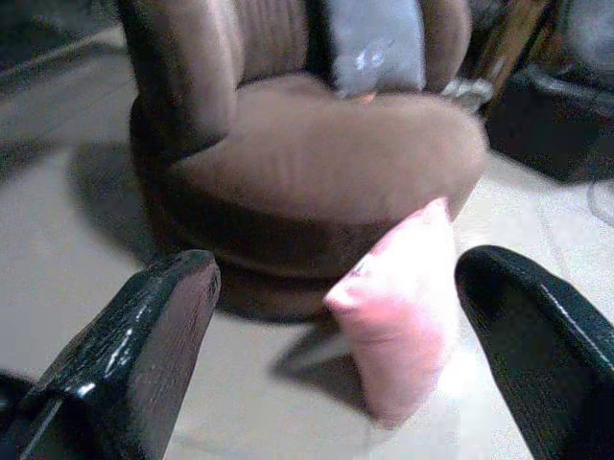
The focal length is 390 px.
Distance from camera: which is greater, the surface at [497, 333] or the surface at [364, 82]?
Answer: The surface at [364, 82]
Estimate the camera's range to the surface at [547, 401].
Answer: Roughly 7.0cm
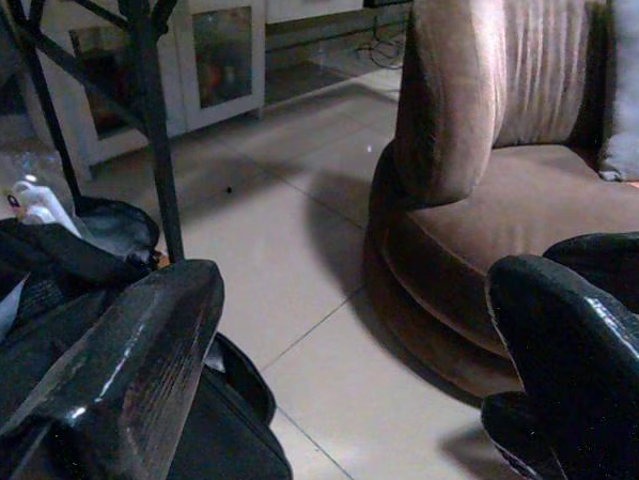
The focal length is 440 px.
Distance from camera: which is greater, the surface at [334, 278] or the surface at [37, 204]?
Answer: The surface at [334, 278]
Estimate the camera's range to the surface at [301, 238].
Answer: Roughly 114.3cm
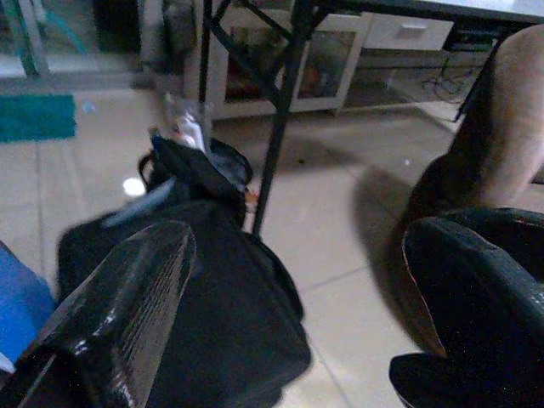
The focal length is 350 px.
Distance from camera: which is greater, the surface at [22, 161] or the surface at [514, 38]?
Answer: The surface at [22, 161]
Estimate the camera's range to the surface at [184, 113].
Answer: Roughly 84.8cm
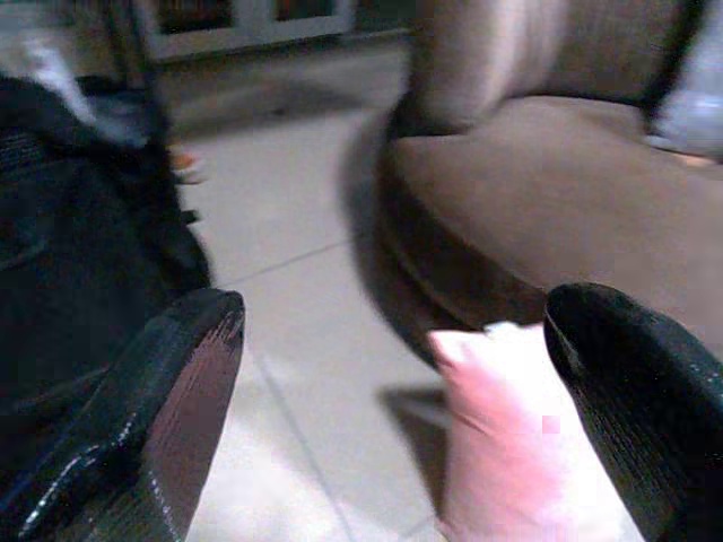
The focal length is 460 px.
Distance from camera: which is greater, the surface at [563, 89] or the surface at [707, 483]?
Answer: The surface at [563, 89]
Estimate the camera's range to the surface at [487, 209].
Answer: Roughly 58.9cm
